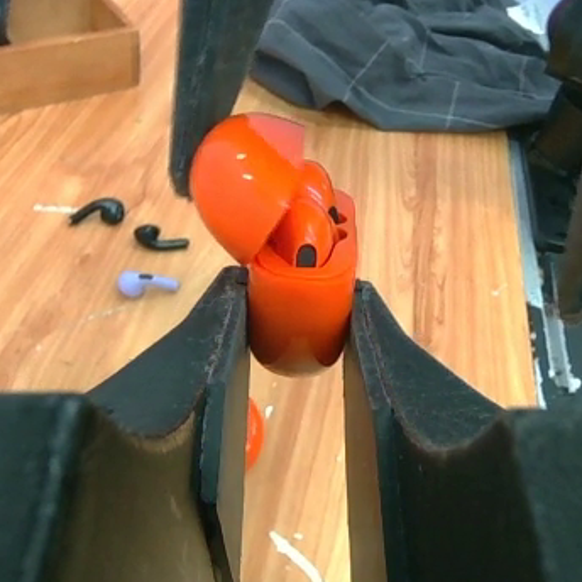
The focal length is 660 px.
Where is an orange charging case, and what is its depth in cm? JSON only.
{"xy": [251, 175], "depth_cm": 11.9}
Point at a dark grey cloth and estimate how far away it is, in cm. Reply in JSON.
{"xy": [423, 51], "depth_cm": 56.3}
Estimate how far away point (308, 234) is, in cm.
11.7
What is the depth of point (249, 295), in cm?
12.2
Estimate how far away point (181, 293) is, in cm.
37.1
